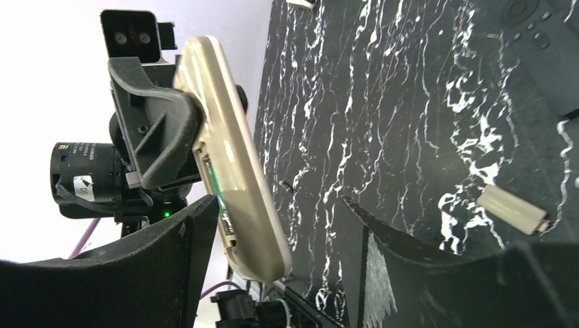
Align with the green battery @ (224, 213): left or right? left
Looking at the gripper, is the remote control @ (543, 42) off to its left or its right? right
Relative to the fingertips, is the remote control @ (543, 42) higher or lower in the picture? higher
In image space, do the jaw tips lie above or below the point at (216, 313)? above
